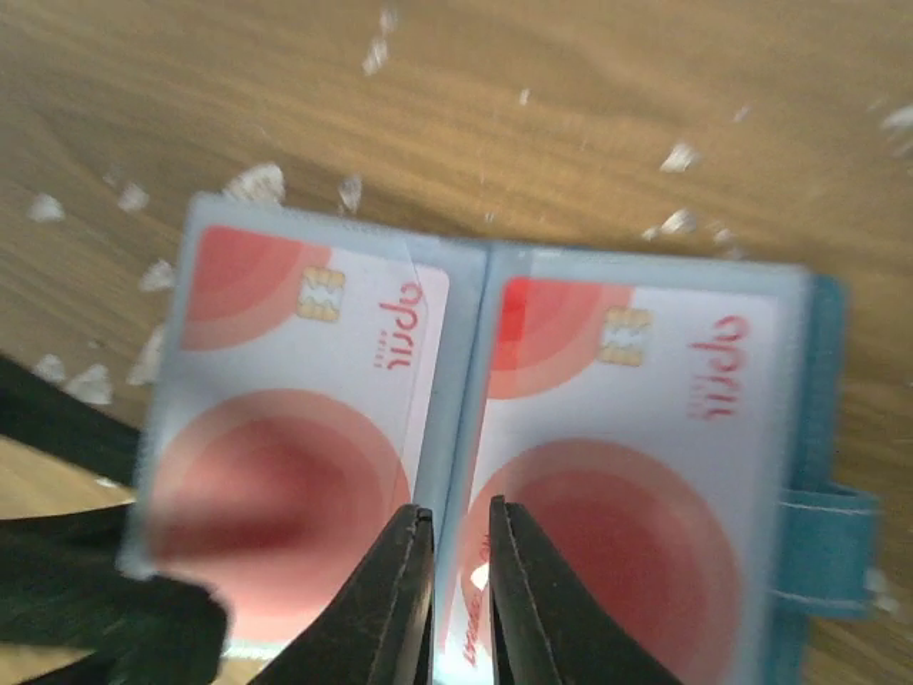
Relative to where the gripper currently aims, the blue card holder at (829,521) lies 0.065 meters to the right and 0.000 meters up.
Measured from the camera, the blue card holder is 0.098 meters away.
